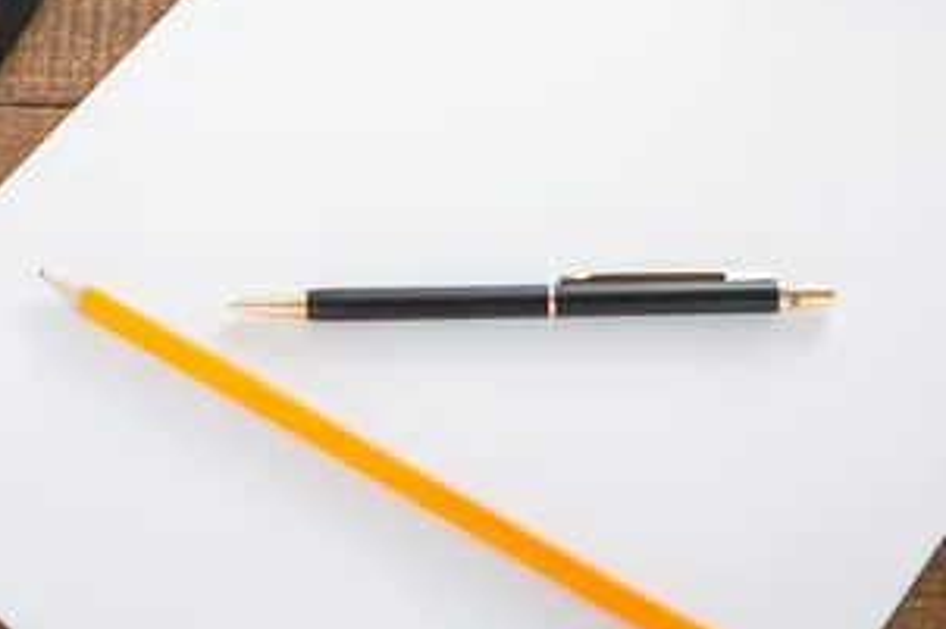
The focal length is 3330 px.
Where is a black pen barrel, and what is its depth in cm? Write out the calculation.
Location: (430, 301)
Endpoints: (308, 305), (549, 301)
Size in the image = √((549 - 308)² + (305 - 301)²) = 241 px
True size ≈ 5.9 cm
Distance from the camera = focal length · true size / size in the image = 3330 · 5.9 / 241 = 81.5 cm
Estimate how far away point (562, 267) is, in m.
0.827
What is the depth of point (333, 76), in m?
0.857
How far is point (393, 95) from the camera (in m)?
0.854
